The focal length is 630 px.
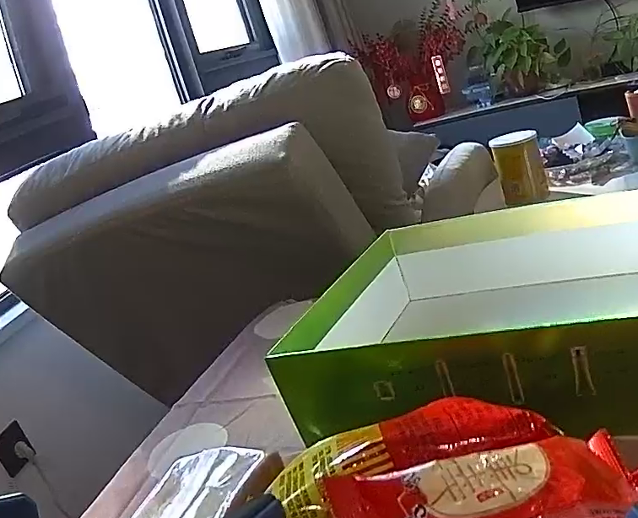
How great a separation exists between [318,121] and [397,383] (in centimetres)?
48.3

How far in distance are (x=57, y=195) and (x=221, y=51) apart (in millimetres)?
1543

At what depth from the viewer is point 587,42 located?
7.673 ft

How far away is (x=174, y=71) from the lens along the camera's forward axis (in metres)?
2.055

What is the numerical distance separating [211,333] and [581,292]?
0.582 metres

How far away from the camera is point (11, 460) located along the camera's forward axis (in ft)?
3.679

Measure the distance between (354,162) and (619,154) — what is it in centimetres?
61.2

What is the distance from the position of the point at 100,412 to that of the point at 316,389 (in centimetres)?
115.5

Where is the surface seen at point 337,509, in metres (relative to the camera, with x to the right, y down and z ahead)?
(0.005, 0.090, 0.215)

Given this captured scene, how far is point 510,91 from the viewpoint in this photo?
241.7cm

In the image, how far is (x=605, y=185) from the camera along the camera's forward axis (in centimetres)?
100.4

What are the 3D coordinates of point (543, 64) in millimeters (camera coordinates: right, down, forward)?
(853, -801, 2310)

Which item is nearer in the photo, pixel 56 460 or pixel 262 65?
pixel 56 460

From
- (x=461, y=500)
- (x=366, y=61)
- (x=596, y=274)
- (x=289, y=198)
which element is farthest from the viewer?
(x=366, y=61)

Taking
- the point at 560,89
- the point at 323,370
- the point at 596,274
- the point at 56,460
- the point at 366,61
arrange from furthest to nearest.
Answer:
the point at 366,61, the point at 560,89, the point at 56,460, the point at 596,274, the point at 323,370

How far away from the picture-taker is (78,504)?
1233 millimetres

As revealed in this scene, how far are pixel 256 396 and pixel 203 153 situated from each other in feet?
1.181

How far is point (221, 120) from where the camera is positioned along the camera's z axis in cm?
76.9

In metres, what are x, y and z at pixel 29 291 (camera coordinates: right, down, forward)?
(-0.446, 0.033, 0.890)

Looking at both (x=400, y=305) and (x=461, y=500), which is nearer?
(x=461, y=500)

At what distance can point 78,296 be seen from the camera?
2.908 feet

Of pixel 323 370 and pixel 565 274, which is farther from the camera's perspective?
pixel 565 274

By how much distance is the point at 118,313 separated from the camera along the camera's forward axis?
899mm
